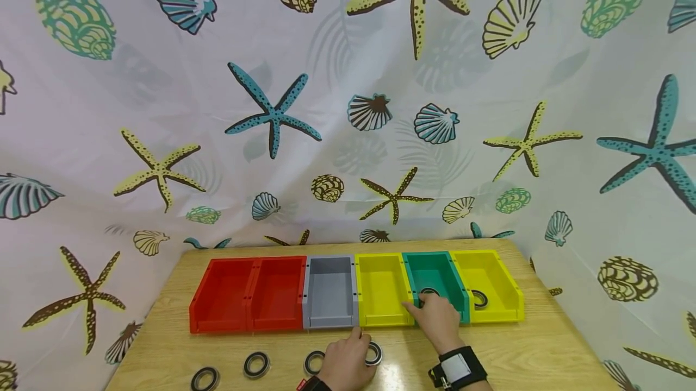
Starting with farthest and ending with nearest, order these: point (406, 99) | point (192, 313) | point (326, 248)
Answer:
point (326, 248) > point (192, 313) > point (406, 99)

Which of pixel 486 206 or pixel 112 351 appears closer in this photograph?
pixel 112 351

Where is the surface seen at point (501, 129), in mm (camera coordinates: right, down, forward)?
(336, -157, 593)

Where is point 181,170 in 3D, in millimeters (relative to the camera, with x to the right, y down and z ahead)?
(-376, -62, 624)

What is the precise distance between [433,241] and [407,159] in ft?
1.13

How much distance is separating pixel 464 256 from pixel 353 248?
305 mm

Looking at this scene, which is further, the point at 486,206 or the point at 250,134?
the point at 486,206

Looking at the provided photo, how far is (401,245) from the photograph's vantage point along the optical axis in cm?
83.1

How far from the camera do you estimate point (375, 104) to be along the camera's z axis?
0.52 meters

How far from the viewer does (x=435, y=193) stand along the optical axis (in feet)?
2.30

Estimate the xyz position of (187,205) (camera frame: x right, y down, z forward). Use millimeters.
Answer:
(-393, 29, 674)

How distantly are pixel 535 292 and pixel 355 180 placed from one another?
558mm

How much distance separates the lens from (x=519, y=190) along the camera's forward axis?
0.72 m

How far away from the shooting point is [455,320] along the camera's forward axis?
1.721 ft

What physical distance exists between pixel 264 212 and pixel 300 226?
0.391 ft

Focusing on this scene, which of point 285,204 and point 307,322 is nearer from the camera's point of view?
point 307,322

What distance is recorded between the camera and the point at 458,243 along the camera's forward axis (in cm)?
83.6

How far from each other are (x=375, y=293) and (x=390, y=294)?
3.7 centimetres

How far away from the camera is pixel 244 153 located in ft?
2.00

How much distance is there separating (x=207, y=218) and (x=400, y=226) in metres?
0.53

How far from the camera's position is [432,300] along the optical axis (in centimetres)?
54.9

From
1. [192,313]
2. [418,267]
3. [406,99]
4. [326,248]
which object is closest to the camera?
[406,99]

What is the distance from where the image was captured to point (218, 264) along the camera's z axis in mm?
674
